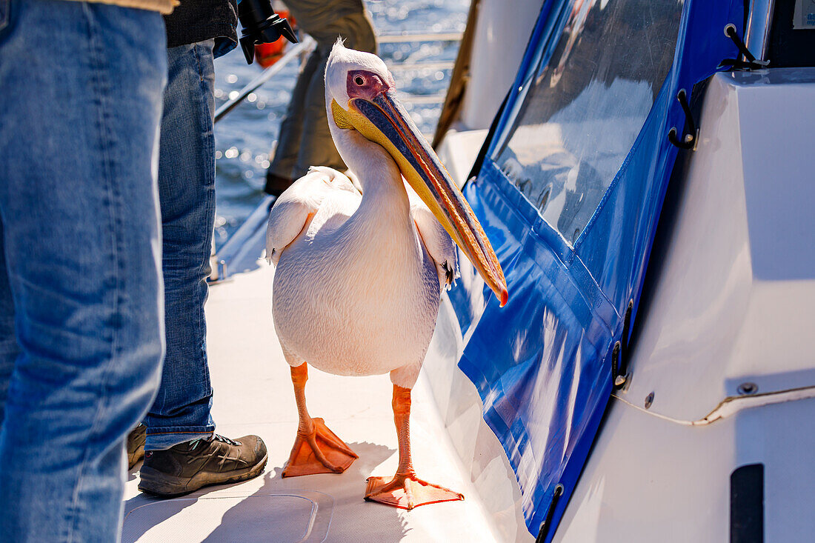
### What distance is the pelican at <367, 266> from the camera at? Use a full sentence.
Relative to the camera, the pelican at <367, 266> sits at a depth of 228.1 centimeters.

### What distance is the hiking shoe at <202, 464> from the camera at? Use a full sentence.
Relative to the camera, the hiking shoe at <202, 464> sits at a depth of 243.5 centimeters.

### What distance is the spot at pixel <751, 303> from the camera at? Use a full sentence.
Relative to the camera, the spot at pixel <751, 303> sits at a depth of 172.3 centimeters.

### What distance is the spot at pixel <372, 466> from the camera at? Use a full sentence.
Relative to the camera, the spot at pixel <372, 466> sits at a depth of 257.8 centimeters.

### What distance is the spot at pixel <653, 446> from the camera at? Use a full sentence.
Relative to the camera, the spot at pixel <653, 446> sits at a depth of 183.7 centimeters.

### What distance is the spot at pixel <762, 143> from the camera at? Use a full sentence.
Relative to the camera, the spot at pixel <762, 143> sits at a depth of 178.1 centimeters.

